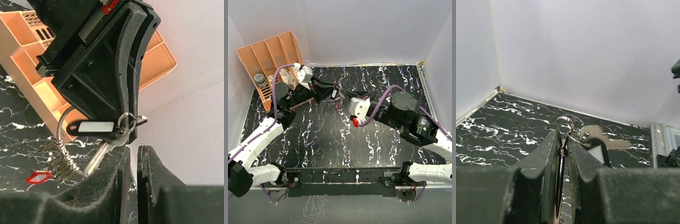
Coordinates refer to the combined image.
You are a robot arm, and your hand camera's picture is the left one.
Query: Can I get the width of the tag @ <91, 128>?
[A] 0.6 in [B] 1.2 in
Result: [A]
Query: Estimate depth: the tag @ <91, 128>.
[A] 28.8 in [B] 9.2 in [C] 16.3 in [D] 5.2 in
Result: [B]
Query: Longest side of the tag @ <91, 128> — how long?
[A] 2.0 in [B] 1.2 in
Result: [A]
Query: distance from camera to the red key @ <39, 177>?
[A] 22.5 in [B] 13.7 in [C] 36.9 in
Result: [A]
